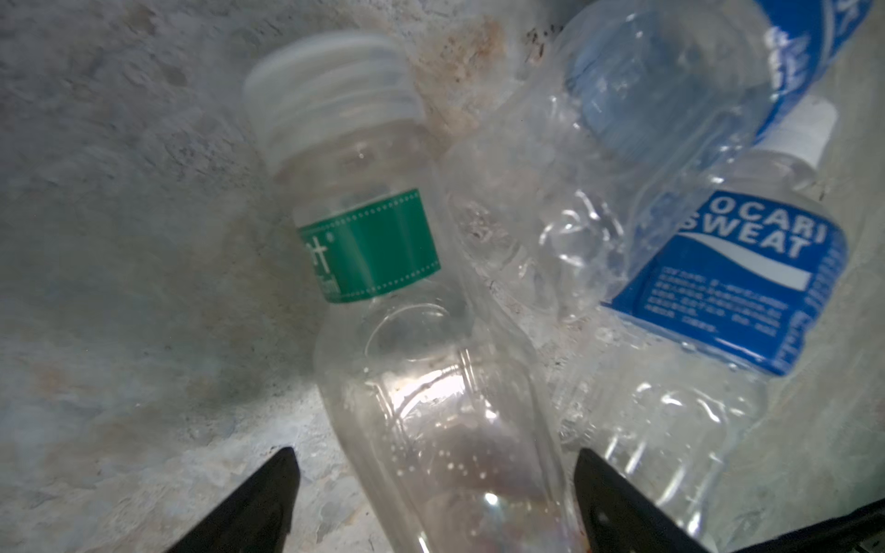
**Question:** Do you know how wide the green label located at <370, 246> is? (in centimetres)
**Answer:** 1.8 cm, roughly.

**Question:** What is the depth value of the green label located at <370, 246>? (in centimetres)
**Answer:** It's about 6.8 cm away.

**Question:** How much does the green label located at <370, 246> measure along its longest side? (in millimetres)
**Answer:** 28 mm or so.

